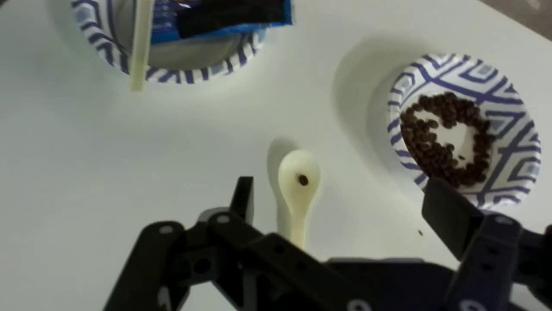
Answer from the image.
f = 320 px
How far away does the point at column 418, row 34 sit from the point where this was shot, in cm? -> 33.9cm
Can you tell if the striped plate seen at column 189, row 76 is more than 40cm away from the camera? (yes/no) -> no
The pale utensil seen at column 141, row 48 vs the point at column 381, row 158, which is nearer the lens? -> the pale utensil seen at column 141, row 48
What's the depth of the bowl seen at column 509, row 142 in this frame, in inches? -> 12.0in
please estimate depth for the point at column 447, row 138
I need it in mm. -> 312mm
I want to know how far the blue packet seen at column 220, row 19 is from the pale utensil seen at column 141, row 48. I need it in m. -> 0.065m
